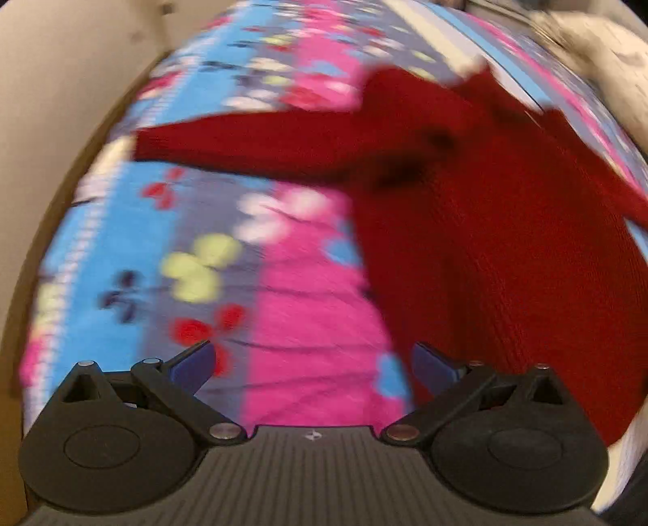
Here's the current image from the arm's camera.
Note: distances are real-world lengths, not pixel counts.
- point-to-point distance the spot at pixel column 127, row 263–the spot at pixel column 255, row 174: 15.9 cm
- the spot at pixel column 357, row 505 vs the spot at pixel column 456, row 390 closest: The spot at pixel column 357, row 505
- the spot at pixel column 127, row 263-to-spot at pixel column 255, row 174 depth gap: 5.1 cm
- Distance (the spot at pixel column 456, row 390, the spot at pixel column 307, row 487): 5.3 cm
